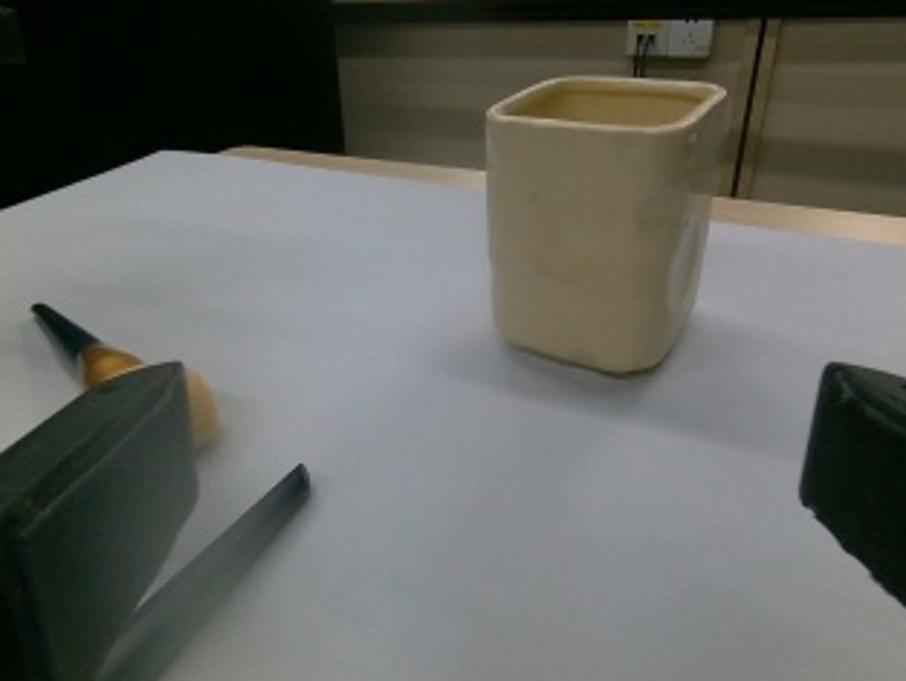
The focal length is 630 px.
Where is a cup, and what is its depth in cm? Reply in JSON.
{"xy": [600, 215], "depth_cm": 23.4}
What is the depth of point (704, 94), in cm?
25.7
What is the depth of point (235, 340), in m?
0.327
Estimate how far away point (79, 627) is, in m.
0.063
